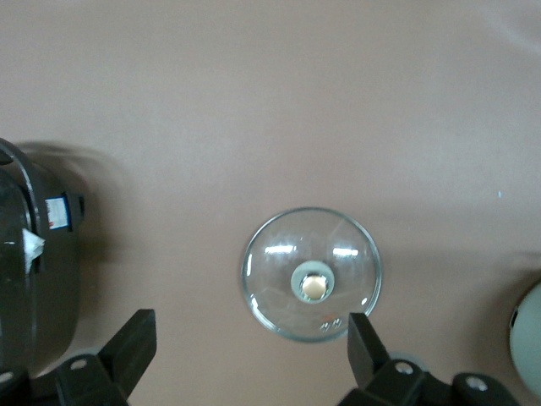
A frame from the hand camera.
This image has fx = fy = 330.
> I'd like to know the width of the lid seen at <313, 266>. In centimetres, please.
24.0
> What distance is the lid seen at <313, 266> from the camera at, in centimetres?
53.0
